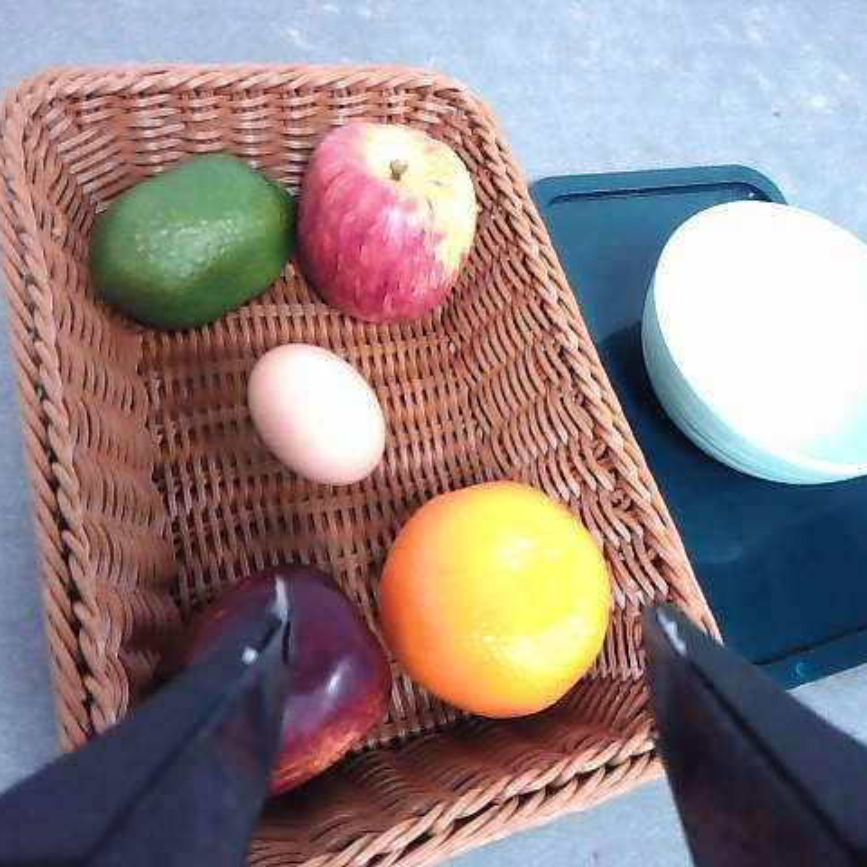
In image coordinates, is the green bumpy fruit at [194, 242] located right or left of the red apple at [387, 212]? -> left
If the red apple at [387, 212] marks the destination, how far should the basket at [161, 501] travel left/right, up/down and forward/back as the camera sees it? Use mm. Count right and down and forward as positive. -> (82, -106, 3)
With the orange at [495, 578] as the fixed target, is the green bumpy fruit at [194, 242] moved down or up in the image? -> down
Going by the photo, to move the egg to where the basket at [161, 501] is, would you go right or left? -> left
With the orange at [495, 578] as the goal, is the required motion of the green bumpy fruit at [194, 242] to the left or to the right in the image? -> right
Toward the egg, does the orange at [495, 578] need to move up or down in the image? -> up
